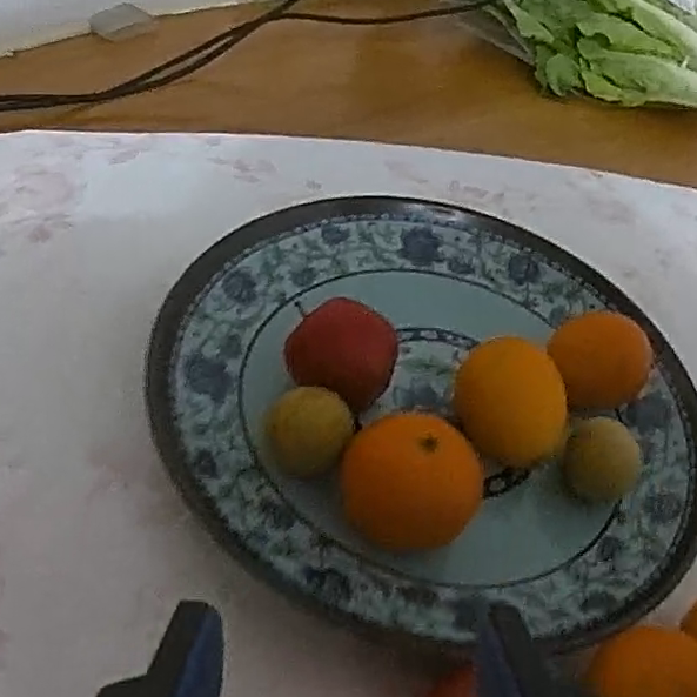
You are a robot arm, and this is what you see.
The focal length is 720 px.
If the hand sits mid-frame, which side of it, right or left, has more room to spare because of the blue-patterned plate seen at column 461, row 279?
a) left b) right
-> a)
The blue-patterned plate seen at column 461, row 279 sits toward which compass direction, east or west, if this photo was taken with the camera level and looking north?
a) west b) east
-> b)
